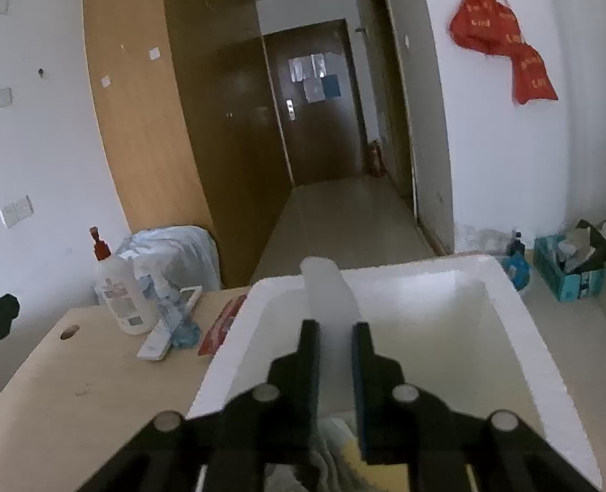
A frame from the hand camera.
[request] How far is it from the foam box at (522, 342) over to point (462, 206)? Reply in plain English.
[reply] approx 153.7 cm
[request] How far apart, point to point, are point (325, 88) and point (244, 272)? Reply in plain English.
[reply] Estimated: 259.8 cm.
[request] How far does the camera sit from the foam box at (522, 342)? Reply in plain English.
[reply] 12.6 cm from the camera.
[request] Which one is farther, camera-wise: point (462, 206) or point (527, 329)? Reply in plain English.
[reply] It would be point (462, 206).
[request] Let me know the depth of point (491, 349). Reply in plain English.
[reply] I'd estimate 15.6 cm.
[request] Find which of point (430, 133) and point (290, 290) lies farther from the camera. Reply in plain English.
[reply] The farther one is point (430, 133).
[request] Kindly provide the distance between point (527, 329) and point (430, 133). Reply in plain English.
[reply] 172.5 cm
